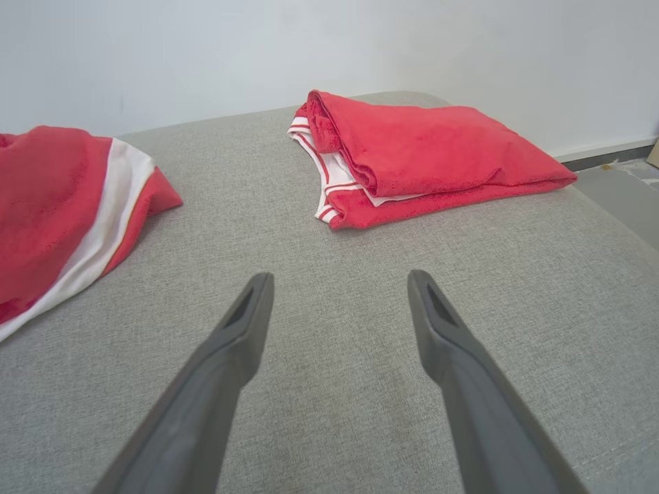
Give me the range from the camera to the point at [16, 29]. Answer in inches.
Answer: Approximately 19.3in.
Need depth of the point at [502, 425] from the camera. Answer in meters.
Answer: About 0.058m from the camera.
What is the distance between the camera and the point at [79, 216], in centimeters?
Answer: Approximately 22.9cm.
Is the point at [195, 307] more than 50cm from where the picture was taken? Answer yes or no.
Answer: No
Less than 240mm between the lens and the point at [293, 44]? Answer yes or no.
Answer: No
